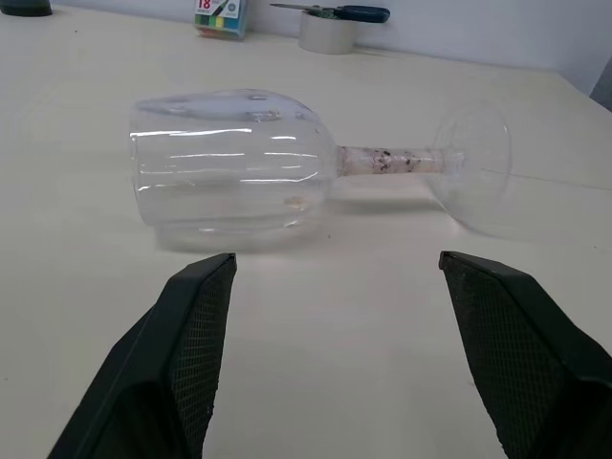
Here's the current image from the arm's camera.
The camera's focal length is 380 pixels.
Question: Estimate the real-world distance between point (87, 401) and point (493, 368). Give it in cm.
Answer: 7.5 cm.

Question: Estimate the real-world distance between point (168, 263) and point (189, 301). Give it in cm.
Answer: 10.8 cm.

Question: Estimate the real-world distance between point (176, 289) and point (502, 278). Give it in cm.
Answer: 6.5 cm.

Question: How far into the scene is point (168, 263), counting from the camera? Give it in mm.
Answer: 170 mm.

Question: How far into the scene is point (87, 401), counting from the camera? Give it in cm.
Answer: 5.7 cm.

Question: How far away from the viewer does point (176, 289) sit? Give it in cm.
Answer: 7.4 cm.

